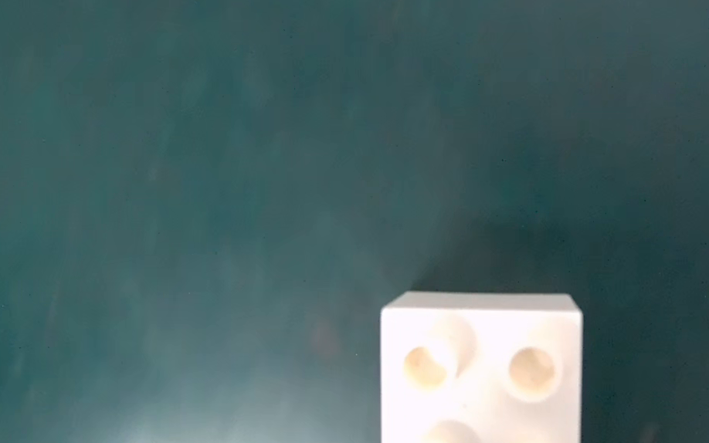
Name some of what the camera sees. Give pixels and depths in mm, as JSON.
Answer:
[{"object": "white brick", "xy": [482, 419], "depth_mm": 76}]

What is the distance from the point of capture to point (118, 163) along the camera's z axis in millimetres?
124

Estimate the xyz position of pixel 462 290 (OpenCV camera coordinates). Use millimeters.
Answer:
(22, 13, 101)

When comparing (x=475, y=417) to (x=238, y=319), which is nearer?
(x=475, y=417)

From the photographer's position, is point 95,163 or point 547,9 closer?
point 547,9

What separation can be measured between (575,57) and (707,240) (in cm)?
4.1

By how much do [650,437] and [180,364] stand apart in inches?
3.86

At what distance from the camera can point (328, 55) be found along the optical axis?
0.363 feet

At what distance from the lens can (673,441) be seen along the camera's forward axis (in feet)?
0.287

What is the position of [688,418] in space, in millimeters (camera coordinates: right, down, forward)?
(64, 35, 87)

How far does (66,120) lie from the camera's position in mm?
128

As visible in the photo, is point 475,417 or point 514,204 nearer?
point 475,417

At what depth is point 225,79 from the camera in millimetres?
117

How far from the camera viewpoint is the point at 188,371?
0.388ft

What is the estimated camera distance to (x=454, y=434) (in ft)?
0.254

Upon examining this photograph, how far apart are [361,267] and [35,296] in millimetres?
74

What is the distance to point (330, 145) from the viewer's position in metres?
0.110

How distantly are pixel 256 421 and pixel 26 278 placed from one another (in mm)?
59
